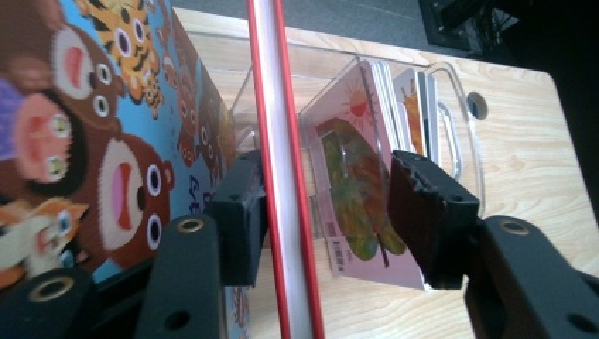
I'm trying to tell which is farther from the camera, the spot at pixel (465, 47) or the spot at pixel (173, 57). Format: JSON
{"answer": "spot at pixel (465, 47)"}

I'm trying to tell which is farther from the camera, the spot at pixel (345, 161) or the spot at pixel (222, 168). Format: JSON
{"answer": "spot at pixel (345, 161)"}

I'm trying to tell which is farther from the camera, the spot at pixel (99, 99) or the spot at pixel (57, 257). Format: JSON
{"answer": "spot at pixel (99, 99)"}

If I drew a straight line from the spot at pixel (448, 233) to the spot at pixel (173, 57), how long would it be? [cm] Format: JSON
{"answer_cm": 13.9}

the camera and the spot at pixel (448, 233) less than 4 cm apart? Format: JSON
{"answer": false}

Roughly how far is the spot at pixel (345, 161) from the spot at pixel (222, 168) in the actual scene? [cm] Format: JSON
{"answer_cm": 10.7}

